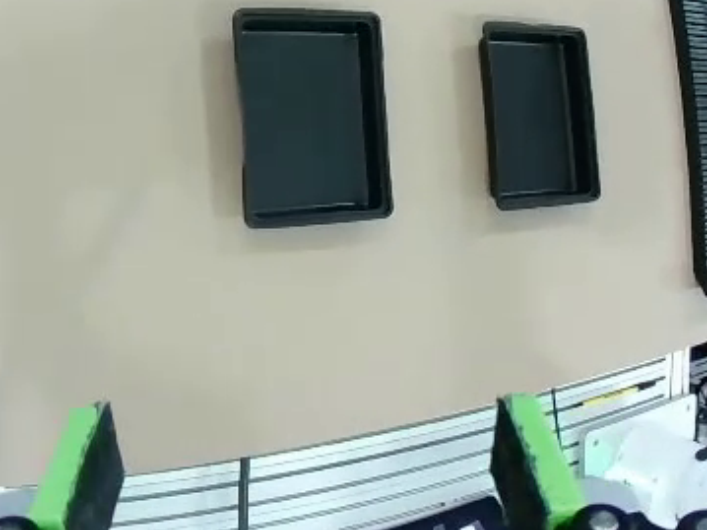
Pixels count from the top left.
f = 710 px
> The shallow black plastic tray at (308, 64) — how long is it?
About 18.9 centimetres.
